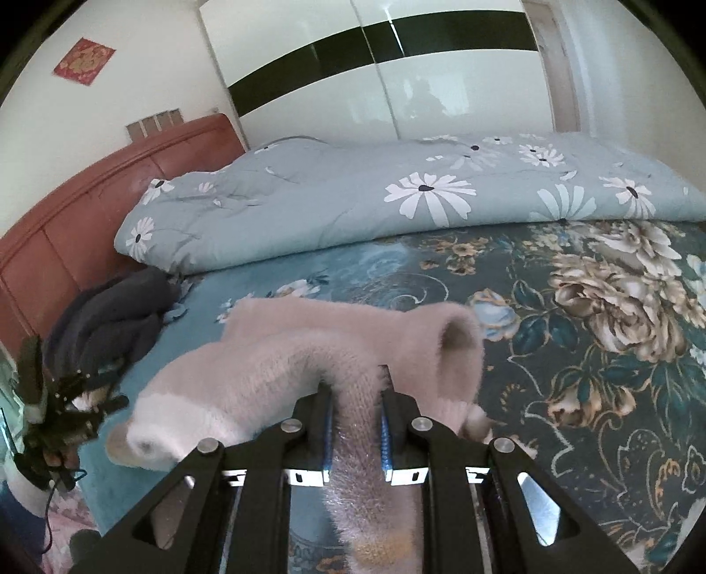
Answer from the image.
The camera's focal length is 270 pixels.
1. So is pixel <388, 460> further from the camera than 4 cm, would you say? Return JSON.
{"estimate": true}
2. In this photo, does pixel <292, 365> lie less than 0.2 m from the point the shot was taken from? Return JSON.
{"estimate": true}
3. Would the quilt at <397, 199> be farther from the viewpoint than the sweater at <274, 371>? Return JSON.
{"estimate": true}
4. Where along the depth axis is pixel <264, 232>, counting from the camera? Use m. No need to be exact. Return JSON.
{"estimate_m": 0.61}
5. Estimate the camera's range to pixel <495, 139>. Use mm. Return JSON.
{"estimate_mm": 839}
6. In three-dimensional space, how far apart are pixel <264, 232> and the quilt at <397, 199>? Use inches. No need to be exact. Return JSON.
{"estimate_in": 13}
